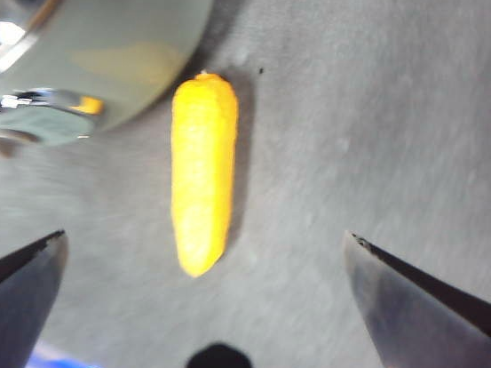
Question: Please check if the fingers are aligned to the yellow corn near column 205, row 106 within 0.03 m.
1. No
2. Yes
Answer: 2

Question: Please estimate how far the yellow corn near column 205, row 106 lies ahead of the gripper tips along its pointing axis.
1. 0.154 m
2. 0.228 m
3. 0.104 m
4. 0.070 m
Answer: 1

